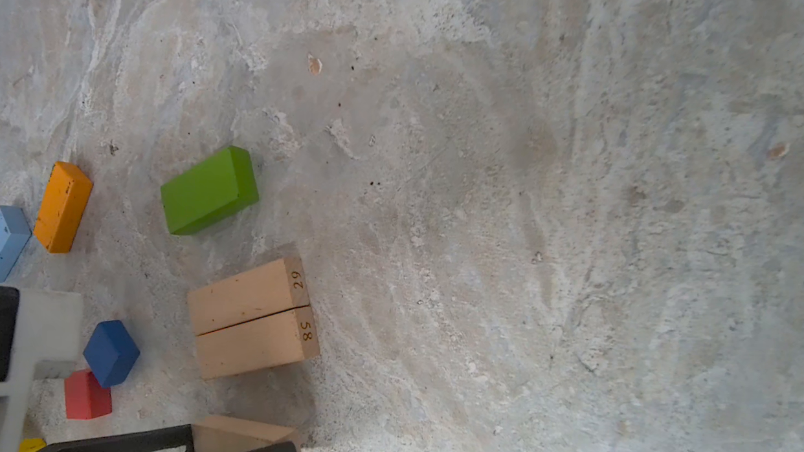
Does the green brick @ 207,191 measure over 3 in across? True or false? False.
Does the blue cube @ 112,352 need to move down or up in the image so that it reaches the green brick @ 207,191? Up.
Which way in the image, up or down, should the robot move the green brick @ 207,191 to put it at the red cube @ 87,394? Down.
